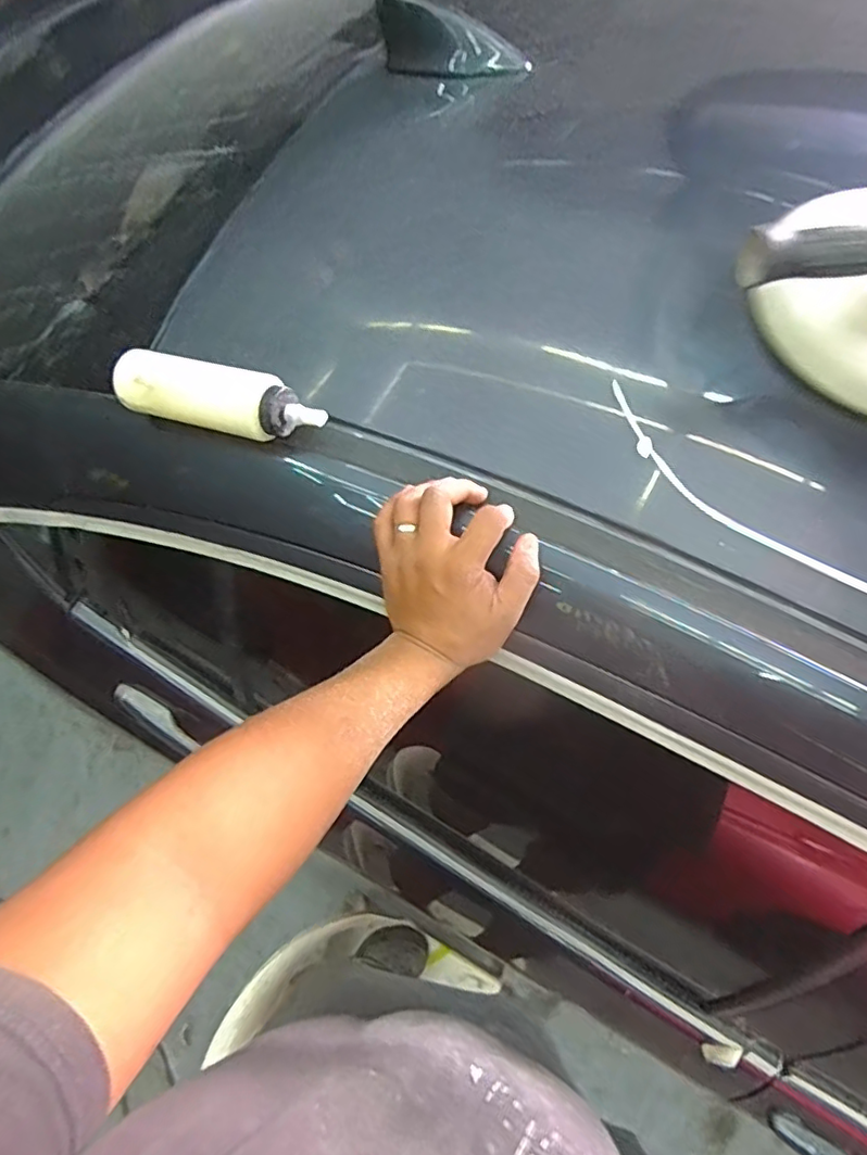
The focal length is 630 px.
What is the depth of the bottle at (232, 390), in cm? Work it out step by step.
Edge pixels: (112, 371), (327, 422)
Actual size ≈ 18.5 cm
Size in the image = √((327 - 112)² + (422 - 371)²) = 221 px
Depth = focal length × actual size / size in the image = 630 × 18.5 / 221 = 52.7 cm
